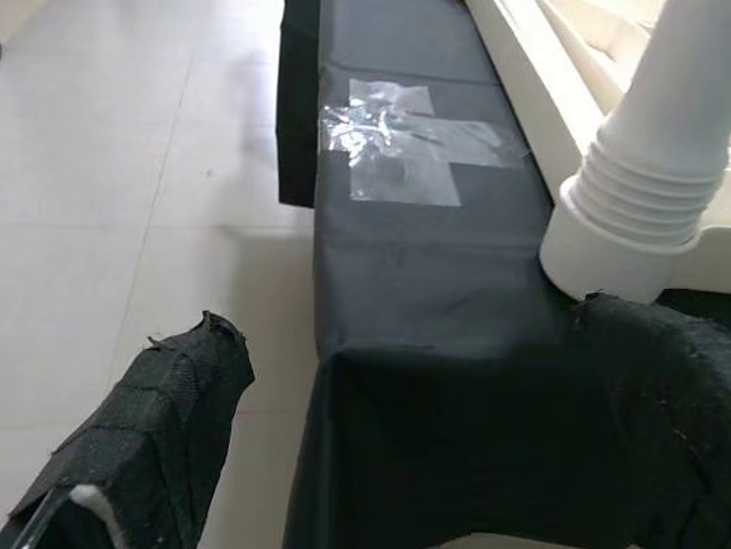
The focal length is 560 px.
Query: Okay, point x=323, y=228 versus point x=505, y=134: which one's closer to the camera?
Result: point x=323, y=228
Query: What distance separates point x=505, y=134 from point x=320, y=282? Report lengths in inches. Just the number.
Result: 6.9
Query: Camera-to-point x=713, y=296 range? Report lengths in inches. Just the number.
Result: 9.3
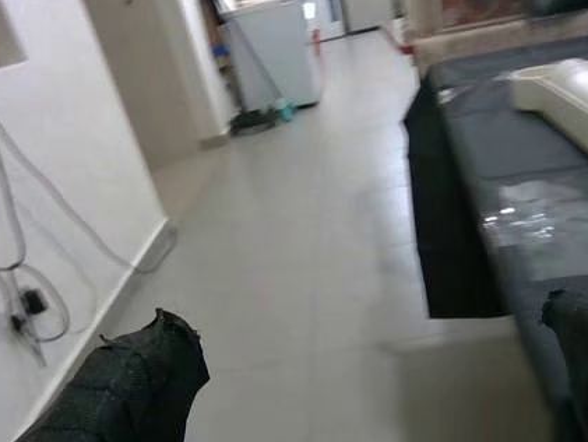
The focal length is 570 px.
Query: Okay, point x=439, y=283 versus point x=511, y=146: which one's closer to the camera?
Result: point x=511, y=146
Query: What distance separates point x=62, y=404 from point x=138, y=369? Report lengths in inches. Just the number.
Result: 0.4
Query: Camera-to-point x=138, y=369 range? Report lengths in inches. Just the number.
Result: 3.3
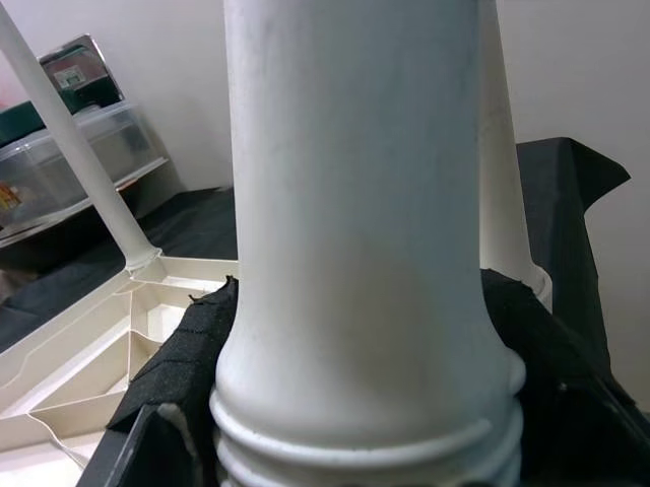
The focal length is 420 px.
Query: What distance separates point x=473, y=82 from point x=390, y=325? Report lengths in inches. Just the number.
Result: 1.6
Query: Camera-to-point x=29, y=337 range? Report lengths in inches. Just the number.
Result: 15.9
